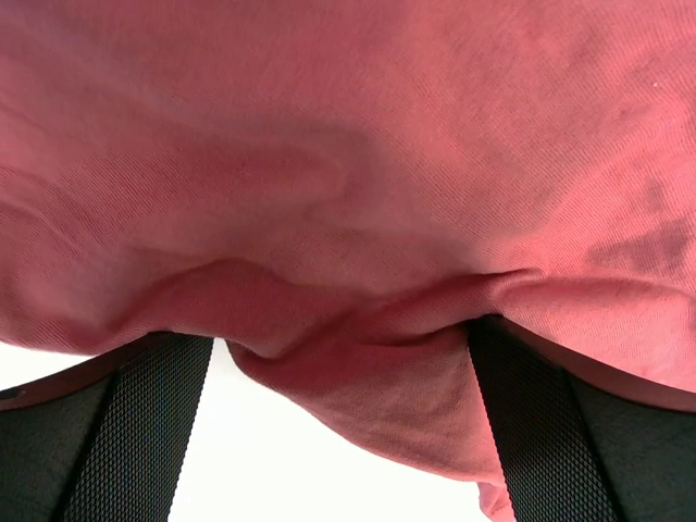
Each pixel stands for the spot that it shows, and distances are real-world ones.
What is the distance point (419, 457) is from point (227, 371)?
0.255 feet

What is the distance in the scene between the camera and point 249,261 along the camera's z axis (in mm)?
117

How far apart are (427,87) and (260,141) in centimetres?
4.0

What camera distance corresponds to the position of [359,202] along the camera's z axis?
0.11 m

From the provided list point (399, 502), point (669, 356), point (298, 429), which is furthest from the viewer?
point (399, 502)

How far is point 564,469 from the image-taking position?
0.09 m

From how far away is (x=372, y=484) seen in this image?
223 mm

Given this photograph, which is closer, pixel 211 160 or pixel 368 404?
pixel 211 160

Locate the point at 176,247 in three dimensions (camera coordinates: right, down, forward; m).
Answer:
(-0.044, -0.004, 0.108)

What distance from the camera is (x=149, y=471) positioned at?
0.10 m

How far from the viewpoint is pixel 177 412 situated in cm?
11.8

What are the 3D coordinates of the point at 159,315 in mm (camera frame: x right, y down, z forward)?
(-50, 14, 113)

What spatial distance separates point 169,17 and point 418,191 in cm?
6.4

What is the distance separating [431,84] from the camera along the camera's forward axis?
0.10 m

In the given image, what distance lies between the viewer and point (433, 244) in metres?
0.11

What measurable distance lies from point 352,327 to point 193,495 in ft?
0.54

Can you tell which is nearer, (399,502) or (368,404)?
(368,404)

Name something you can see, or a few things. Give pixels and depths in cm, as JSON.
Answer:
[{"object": "salmon cloth", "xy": [348, 162], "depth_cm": 10.1}]
